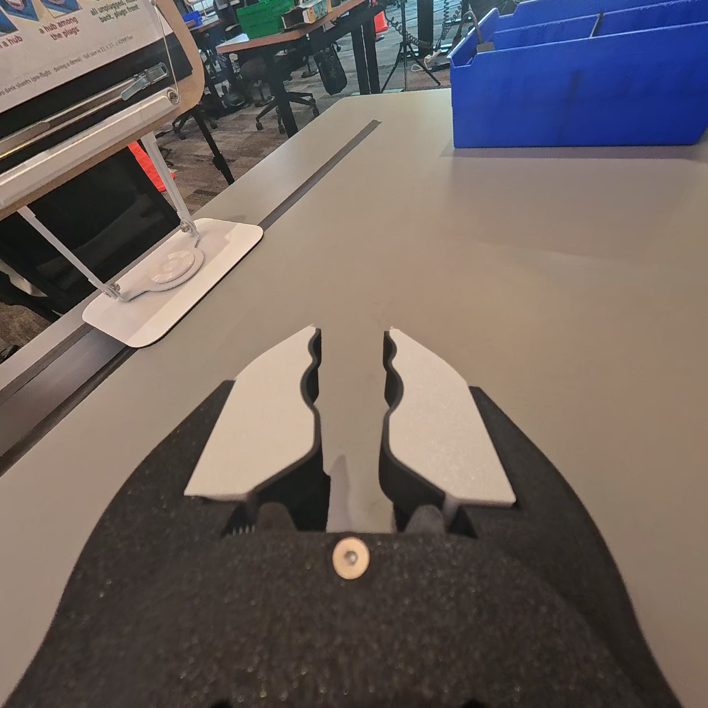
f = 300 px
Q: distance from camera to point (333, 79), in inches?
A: about 108.0in
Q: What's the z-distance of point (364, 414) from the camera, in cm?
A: about 22.9cm
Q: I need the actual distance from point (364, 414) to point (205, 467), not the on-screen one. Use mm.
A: about 168mm
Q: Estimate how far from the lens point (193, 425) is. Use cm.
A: about 7.7cm
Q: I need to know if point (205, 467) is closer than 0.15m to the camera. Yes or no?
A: yes
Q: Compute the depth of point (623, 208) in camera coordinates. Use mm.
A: about 296mm
